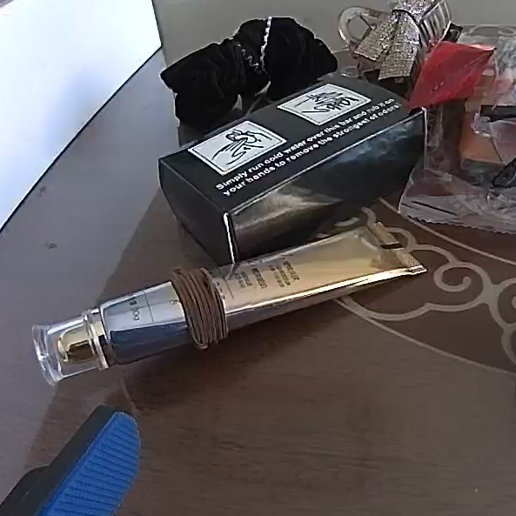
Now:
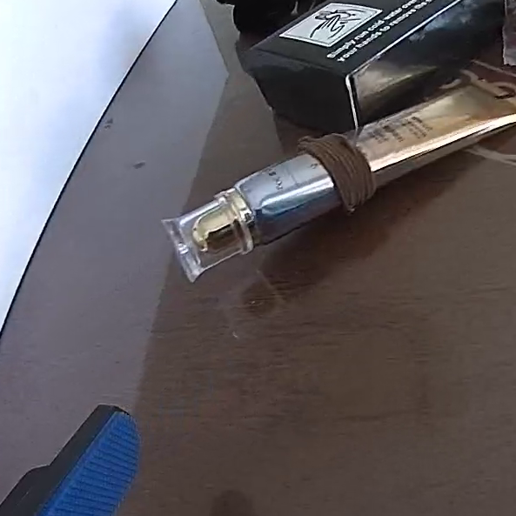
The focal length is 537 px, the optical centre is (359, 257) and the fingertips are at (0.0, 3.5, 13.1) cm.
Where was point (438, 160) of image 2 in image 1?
[302, 309]
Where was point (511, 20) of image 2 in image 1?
[425, 161]
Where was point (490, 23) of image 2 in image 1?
[409, 159]
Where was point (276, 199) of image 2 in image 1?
[131, 328]
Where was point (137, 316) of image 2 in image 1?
[28, 392]
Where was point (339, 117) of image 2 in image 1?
[223, 247]
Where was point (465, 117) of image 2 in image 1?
[337, 268]
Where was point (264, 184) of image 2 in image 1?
[123, 311]
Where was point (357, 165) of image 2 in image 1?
[211, 307]
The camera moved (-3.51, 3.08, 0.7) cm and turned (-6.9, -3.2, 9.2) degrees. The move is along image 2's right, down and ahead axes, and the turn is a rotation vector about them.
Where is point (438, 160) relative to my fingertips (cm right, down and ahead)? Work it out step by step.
In image 1: (302, 309)
Lens distortion: small
With the camera's turn undone = (302, 309) rotated by (6.9, 3.2, -9.2) degrees = (336, 250)
Parallax in x = 336 - 438 = -102 px
Pixels from centre = 336 - 359 = -23 px
Depth = (focal length * move right - pixels from centre * move ahead) / parallax = (537 * (-3.51) - (-23) * 0.7) / (-102) = (-1884.87 - (-16.1)) / (-102) = -1868.77 / (-102) = 18.3 cm
Right of the camera: about 2.8 cm
Down from the camera: about -3.4 cm
From the fingertips = (right, down, depth) - fingertips = (2.8, -3.4, 18.3) - (0.0, 3.5, 13.1) = (2.8, -6.9, 5.2) cm
Between the fingers? no
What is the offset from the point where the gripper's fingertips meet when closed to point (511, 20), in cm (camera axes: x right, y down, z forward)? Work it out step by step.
In image 1: (425, 161)
Lens distortion: too large to triangulate
Estimated depth: about 21.9 cm
Right of the camera: about 6.9 cm
Down from the camera: about -10.7 cm
From the fingertips = (right, down, depth) - fingertips = (6.9, -10.7, 21.9) - (0.0, 3.5, 13.1) = (6.9, -14.2, 8.8) cm
Between the fingers? no
